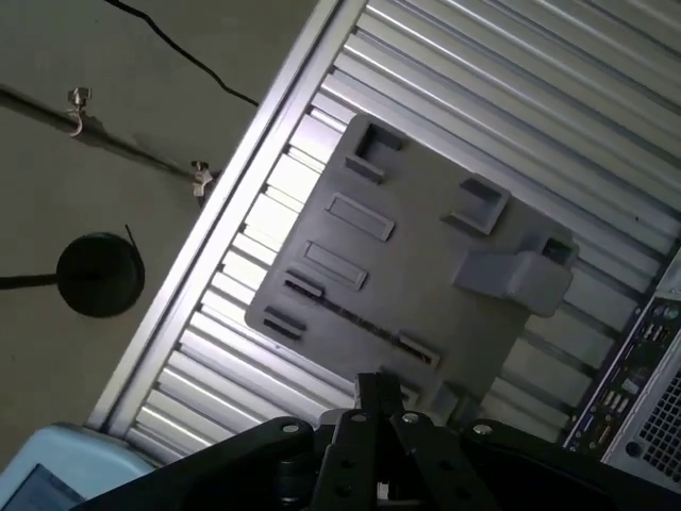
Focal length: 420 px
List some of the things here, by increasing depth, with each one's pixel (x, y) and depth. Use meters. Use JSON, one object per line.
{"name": "light blue device", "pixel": [61, 466], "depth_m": 0.337}
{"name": "gray plastic board", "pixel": [364, 275], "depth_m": 0.350}
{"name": "black round base", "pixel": [100, 276], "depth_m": 1.149}

